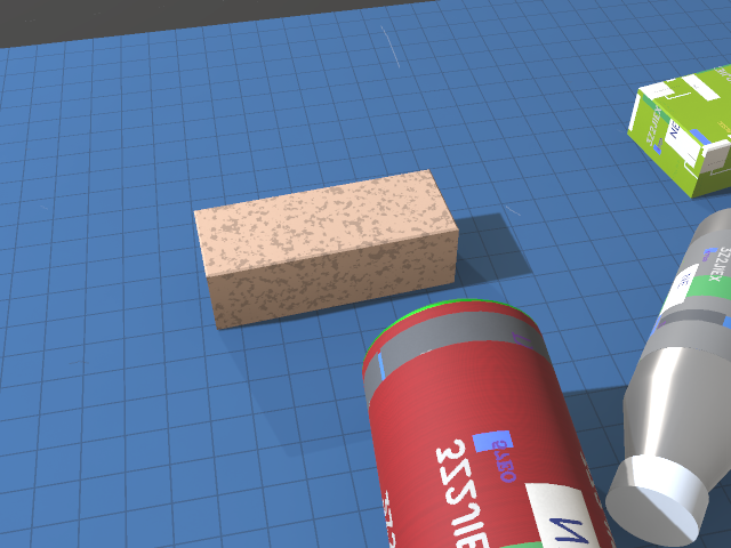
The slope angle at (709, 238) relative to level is 45°.
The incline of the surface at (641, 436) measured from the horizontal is 54°.
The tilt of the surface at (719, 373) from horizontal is 10°.
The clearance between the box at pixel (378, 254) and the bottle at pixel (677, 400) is 9 centimetres.
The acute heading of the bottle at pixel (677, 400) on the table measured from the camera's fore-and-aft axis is 30°.
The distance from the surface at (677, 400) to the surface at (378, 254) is 13 centimetres.
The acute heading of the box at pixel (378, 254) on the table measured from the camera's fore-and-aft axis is 76°.
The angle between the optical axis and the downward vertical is 44°.
